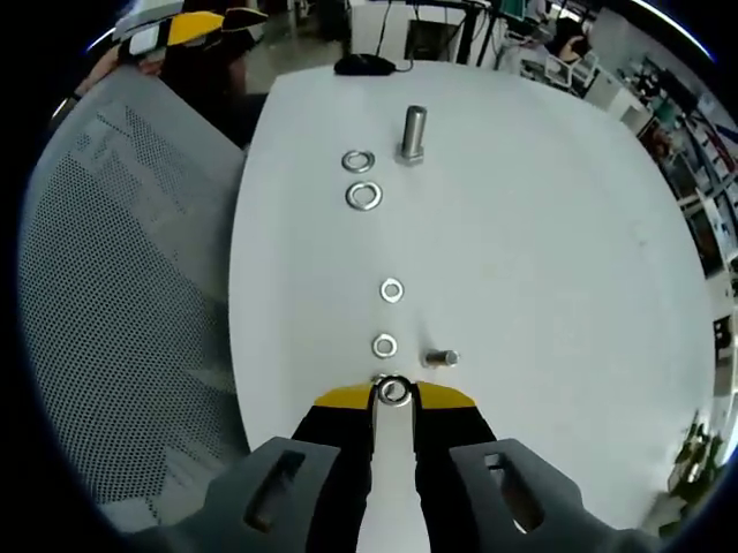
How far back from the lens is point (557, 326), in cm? 19.1
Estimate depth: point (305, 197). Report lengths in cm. 22.8
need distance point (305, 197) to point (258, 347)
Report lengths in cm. 15.0
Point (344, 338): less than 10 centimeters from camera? No
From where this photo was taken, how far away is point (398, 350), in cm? 18.2
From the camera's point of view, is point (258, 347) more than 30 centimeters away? No
